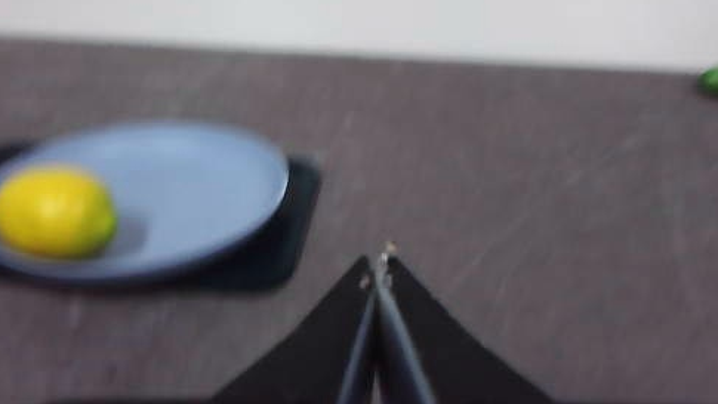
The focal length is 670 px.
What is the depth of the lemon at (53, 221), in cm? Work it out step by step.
Physical span ~ 5.7 cm
Opposite edges: (53, 165), (53, 259)
Span in the image = 259 - 165 = 94 px
Distance from the camera = focal length * physical span / span in the image = 670 * 5.7 / 94 = 40.6 cm
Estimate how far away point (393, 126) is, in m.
0.62
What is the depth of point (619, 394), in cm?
34.4
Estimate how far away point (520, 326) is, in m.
0.39
